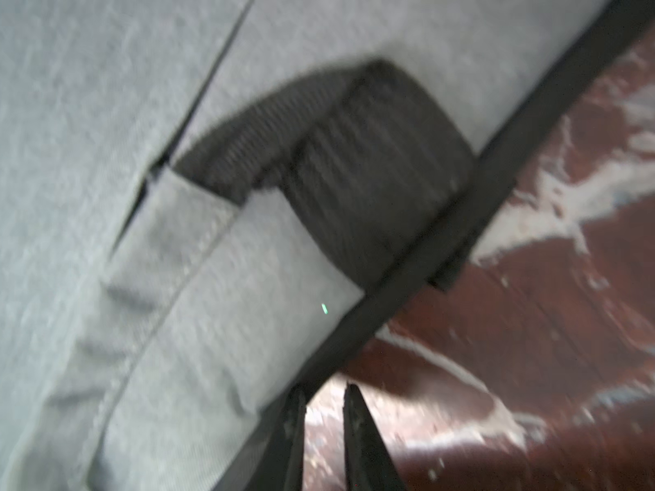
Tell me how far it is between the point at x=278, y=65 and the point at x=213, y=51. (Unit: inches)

Roughly 0.7 in

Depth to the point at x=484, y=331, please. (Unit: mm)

Roughly 97 mm

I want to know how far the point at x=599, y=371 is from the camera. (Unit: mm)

Roughly 91 mm

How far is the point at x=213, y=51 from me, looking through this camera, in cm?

Roughly 7.2 cm

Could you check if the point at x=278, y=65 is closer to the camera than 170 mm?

Yes

